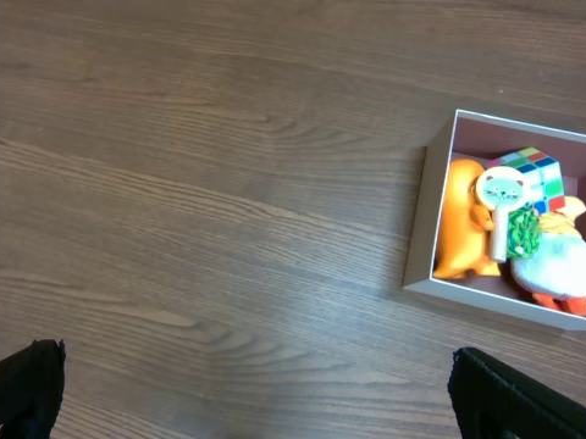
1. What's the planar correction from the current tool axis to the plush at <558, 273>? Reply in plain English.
To line the gripper up with the plush at <558, 273> in its own frame, it should move 0.301 meters right and 0.151 meters down.
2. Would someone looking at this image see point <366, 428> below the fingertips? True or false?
True.
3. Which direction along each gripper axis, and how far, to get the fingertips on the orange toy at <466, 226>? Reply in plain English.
The gripper should go 0.220 meters right, 0.119 meters down and 0.306 meters forward.
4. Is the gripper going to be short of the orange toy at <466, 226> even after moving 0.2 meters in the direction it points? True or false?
True.
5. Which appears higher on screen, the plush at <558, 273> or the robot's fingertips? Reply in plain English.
The plush at <558, 273> is higher in the shot.
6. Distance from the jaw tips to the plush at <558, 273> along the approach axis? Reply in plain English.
Close to 0.263 meters.
